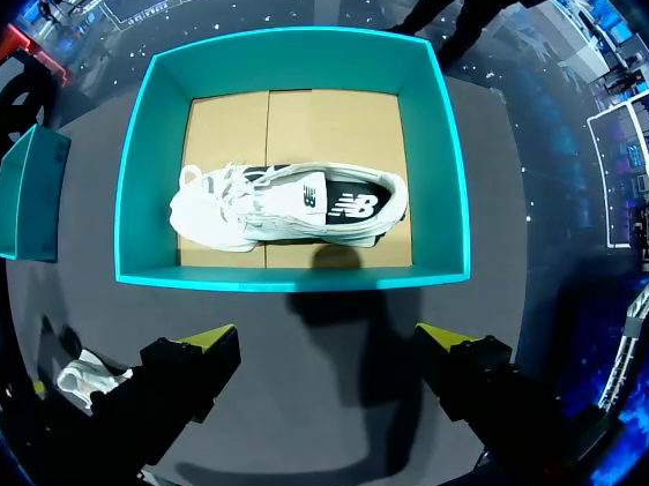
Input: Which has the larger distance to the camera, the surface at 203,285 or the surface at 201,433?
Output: surface at 201,433
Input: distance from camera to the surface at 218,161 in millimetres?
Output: 334
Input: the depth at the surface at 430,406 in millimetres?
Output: 345
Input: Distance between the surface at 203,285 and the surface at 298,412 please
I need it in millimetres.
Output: 288
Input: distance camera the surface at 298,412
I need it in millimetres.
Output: 335
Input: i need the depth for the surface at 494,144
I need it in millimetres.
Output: 366
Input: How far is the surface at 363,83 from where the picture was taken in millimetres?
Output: 323
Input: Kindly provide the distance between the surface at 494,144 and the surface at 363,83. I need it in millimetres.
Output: 282
